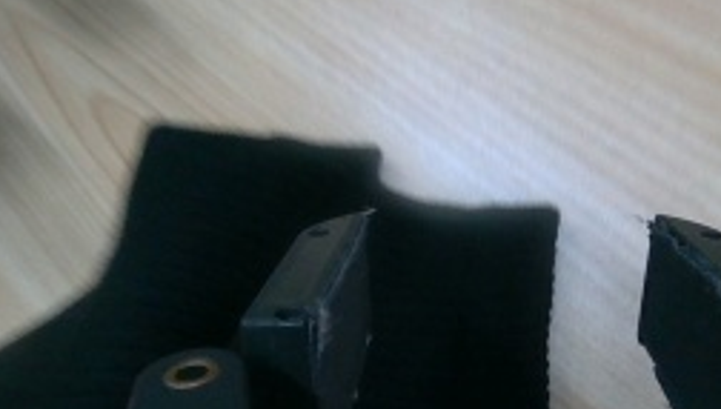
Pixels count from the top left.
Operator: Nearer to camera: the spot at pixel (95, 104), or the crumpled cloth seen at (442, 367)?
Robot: crumpled cloth seen at (442, 367)
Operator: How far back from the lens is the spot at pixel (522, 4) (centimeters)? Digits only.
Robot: 18.6
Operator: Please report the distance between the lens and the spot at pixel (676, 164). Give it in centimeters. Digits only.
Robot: 15.1
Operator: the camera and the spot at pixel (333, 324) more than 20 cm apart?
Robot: Nope.
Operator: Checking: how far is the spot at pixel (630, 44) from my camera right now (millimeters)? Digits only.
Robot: 172
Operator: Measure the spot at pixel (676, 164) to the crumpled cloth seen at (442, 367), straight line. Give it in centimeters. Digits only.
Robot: 8.4
